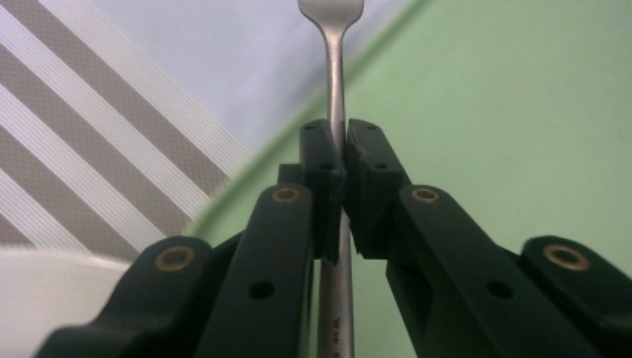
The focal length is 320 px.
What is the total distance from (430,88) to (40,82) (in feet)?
0.568

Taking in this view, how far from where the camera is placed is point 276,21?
15.5cm

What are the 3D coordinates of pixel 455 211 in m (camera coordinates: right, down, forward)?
(0.032, 0.007, 0.073)

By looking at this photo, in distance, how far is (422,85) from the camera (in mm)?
160

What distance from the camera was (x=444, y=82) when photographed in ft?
0.530

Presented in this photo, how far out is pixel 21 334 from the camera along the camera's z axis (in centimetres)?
9.7

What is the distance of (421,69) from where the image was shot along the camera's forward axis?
16.1cm

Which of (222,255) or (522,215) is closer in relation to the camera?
(222,255)

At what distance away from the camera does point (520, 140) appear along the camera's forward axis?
163mm

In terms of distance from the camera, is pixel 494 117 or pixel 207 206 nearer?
pixel 207 206

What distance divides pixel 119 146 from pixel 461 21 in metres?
0.175

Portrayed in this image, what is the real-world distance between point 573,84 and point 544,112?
2.6 centimetres

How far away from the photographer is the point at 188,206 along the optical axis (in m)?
0.134

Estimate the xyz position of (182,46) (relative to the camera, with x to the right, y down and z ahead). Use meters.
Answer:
(-0.060, -0.060, 0.145)

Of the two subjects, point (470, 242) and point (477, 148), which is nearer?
point (470, 242)

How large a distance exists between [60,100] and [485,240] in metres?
0.163

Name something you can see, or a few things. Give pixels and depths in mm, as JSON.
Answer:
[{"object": "fork", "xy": [337, 90], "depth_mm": 111}]

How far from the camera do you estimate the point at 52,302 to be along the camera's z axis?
0.099 m
